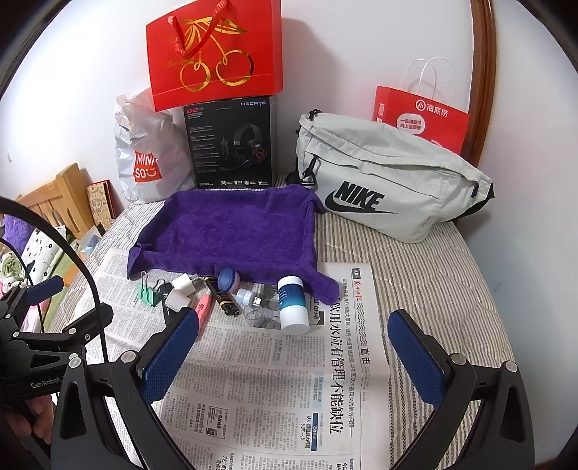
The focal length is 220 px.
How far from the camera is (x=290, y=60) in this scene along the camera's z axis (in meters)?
0.404

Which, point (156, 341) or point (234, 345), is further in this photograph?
point (234, 345)

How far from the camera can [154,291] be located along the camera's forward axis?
30.0 cm

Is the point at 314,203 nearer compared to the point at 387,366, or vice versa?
the point at 387,366

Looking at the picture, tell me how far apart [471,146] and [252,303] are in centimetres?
69.6

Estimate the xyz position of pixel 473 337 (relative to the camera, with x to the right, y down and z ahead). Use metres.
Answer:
(0.294, 0.149, 0.252)

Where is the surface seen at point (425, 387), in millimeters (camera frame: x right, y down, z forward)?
(51, 54, 62)

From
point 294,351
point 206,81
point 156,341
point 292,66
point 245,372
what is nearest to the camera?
point 156,341

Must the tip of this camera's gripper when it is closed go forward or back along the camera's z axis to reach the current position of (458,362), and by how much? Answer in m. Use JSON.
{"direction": "back", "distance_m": 0.072}

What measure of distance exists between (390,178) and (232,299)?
1.101 feet

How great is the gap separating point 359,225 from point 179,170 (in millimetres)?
460

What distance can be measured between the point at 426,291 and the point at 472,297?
0.110m

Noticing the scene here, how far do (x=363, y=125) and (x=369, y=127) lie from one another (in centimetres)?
1.4

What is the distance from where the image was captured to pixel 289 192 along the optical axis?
466 mm

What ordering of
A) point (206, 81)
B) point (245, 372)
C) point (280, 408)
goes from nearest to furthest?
point (280, 408) < point (245, 372) < point (206, 81)

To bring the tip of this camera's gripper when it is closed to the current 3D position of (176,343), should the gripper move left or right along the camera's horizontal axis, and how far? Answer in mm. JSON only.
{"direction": "left", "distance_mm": 51}

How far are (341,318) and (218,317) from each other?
17.4 centimetres

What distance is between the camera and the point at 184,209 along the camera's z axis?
47.5 centimetres

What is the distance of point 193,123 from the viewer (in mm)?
429

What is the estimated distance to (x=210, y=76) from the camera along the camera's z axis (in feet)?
1.126

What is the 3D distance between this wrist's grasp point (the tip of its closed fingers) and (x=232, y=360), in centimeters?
17.6

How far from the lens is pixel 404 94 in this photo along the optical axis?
0.353m

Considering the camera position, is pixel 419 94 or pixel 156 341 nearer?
pixel 156 341

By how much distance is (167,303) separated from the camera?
0.891 ft

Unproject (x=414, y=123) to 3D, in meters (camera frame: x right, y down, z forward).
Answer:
(0.273, -0.277, 0.391)

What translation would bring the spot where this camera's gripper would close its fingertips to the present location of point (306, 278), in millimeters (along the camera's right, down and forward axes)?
(18, 10, 183)

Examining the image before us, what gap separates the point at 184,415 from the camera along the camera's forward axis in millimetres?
183
